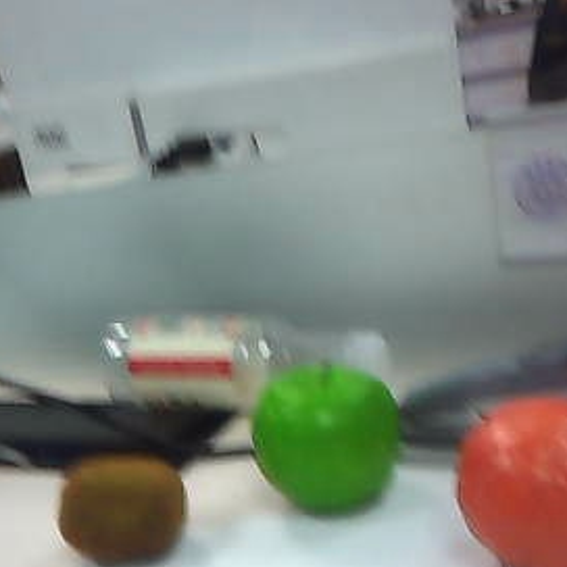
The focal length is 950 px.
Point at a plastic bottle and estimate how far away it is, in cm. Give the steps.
Location: (211, 359)
Opposite edges: (107, 363), (388, 363)
Size in the image = 388 - 107 = 281 px
Physical size ≈ 20.5 cm
Distance from the camera = focal length · physical size / size in the image = 950 · 20.5 / 281 = 69.3 cm
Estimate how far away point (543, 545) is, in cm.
39.7
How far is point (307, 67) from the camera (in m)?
0.747
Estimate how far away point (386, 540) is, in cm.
48.2
